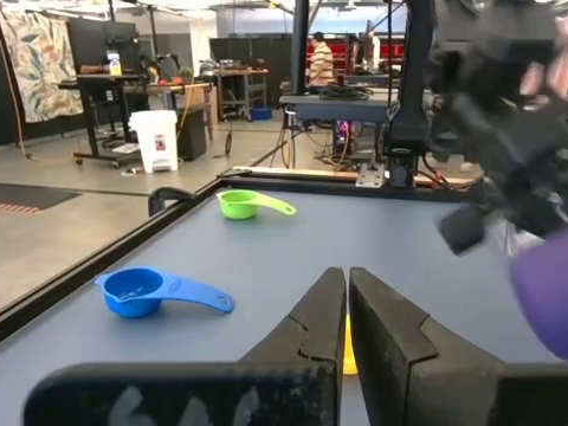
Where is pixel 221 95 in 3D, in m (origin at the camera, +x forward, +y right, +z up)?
(5.872, -0.927, 1.777)

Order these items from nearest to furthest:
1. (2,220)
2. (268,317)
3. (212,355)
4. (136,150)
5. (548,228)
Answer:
(548,228) → (212,355) → (268,317) → (2,220) → (136,150)

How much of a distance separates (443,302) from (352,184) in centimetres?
40.7

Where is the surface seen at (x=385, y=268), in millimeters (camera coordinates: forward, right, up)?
(477, 128, -70)

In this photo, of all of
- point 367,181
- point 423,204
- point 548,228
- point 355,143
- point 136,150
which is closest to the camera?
point 548,228

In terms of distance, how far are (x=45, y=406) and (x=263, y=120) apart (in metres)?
6.272

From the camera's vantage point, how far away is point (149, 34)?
537.0 centimetres

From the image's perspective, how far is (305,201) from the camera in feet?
2.357

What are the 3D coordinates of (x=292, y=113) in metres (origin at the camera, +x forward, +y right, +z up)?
(1.215, 0.030, 0.316)

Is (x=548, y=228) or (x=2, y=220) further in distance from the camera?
(x=2, y=220)

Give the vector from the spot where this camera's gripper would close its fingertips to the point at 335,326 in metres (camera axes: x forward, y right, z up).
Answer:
(-0.039, -0.009, -0.001)

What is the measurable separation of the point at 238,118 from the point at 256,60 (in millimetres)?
926

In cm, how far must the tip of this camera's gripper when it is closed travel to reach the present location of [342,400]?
22.1

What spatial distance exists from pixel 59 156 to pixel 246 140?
2.299 meters

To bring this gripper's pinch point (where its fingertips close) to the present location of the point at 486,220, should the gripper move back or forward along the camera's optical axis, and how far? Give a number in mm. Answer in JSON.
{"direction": "forward", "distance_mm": 226}

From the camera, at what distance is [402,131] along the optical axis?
67.2 cm

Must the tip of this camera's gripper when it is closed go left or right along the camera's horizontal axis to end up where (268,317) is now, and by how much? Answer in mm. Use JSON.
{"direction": "left", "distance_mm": 34}

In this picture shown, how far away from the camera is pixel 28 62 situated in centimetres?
509.7

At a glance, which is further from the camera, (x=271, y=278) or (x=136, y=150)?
(x=136, y=150)

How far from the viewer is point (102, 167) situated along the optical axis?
14.305 ft

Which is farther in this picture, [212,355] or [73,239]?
[73,239]

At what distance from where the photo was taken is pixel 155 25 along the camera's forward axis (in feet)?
17.376

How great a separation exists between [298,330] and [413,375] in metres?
0.021

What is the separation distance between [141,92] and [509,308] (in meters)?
4.833

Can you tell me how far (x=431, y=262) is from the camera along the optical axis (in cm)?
48.4

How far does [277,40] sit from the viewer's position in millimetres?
5473

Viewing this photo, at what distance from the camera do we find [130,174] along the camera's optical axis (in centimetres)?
409.6
